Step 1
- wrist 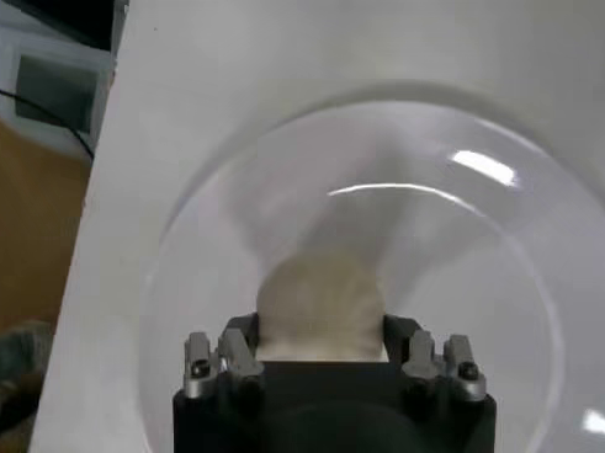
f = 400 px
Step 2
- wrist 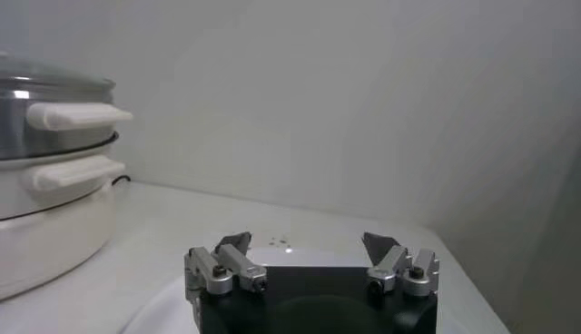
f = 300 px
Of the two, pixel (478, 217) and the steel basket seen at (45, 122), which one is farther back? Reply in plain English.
Pixel (478, 217) is the more distant one.
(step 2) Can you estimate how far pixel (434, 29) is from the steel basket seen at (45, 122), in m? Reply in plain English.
Roughly 0.571m.
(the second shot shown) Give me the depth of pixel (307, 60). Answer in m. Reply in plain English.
Estimated at 0.558m.
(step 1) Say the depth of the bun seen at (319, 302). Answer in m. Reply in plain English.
About 0.216m.
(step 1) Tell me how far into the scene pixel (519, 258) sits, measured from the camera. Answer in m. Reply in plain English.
The depth is 0.260m.
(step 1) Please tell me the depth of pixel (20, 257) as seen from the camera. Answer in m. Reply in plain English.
About 1.074m.
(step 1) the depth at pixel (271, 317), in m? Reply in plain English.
I'd say 0.220m.
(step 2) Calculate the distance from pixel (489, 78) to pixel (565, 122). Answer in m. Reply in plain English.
0.158m
